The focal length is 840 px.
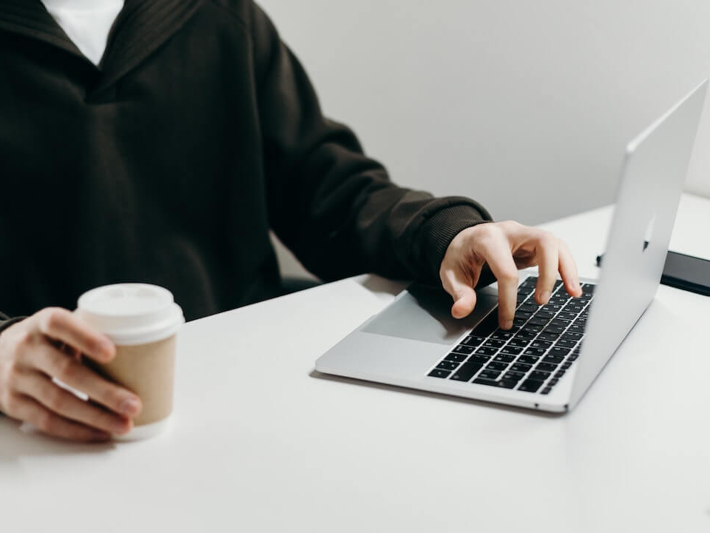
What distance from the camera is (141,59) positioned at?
114 centimetres

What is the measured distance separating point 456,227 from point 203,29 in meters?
0.53

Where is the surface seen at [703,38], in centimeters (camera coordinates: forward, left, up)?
(132, -55, 36)

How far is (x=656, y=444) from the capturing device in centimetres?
66

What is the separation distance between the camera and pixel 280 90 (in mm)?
1313

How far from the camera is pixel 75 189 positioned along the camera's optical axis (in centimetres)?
111

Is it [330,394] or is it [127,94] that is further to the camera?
[127,94]

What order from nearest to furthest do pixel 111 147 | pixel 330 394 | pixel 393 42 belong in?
pixel 330 394
pixel 111 147
pixel 393 42

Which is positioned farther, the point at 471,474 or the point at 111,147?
the point at 111,147

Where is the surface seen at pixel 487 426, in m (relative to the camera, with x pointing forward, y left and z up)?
(0.68, -0.11, -0.13)

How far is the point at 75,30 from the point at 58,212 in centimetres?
24

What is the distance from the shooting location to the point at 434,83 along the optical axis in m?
1.71

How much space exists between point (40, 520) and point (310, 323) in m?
0.38

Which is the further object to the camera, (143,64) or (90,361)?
(143,64)

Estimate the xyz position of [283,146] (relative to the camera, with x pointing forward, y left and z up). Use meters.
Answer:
(1.31, 0.11, 0.19)

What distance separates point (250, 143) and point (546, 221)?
2.13 ft

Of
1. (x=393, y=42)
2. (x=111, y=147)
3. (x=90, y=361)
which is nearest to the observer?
(x=90, y=361)

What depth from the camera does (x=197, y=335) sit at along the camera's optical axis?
0.83 metres

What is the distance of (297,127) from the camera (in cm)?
133

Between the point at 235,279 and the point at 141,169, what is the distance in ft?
0.75

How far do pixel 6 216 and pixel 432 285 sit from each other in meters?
0.55

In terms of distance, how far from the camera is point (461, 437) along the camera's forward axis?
2.17 feet

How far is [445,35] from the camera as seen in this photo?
5.44 feet
